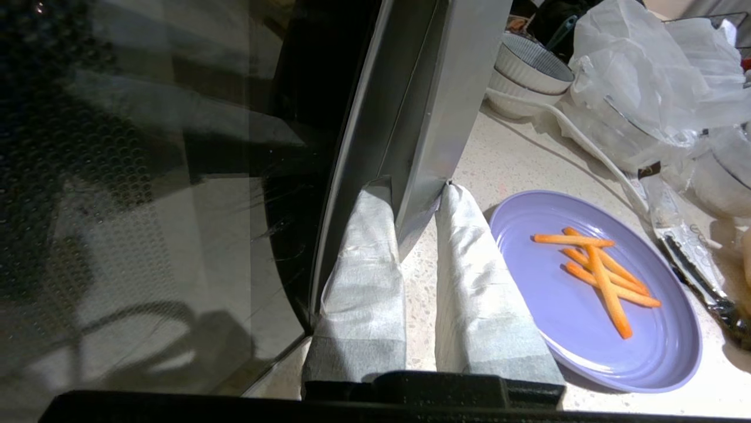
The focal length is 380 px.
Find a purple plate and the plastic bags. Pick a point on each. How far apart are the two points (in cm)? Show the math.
Purple plate: pixel (593, 328), depth ≈ 30.8 cm
Plastic bags: pixel (646, 87), depth ≈ 41.7 cm
Difference across the image ≈ 26.4 cm
Depth difference = 41.7 − 30.8 = 10.9 cm
Straight-line distance = √(difference across the image² + depth difference²) = √(26.4² + 10.9²) = 28.6 cm
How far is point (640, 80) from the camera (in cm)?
41.8
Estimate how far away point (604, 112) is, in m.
0.450
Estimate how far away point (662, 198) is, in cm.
42.5
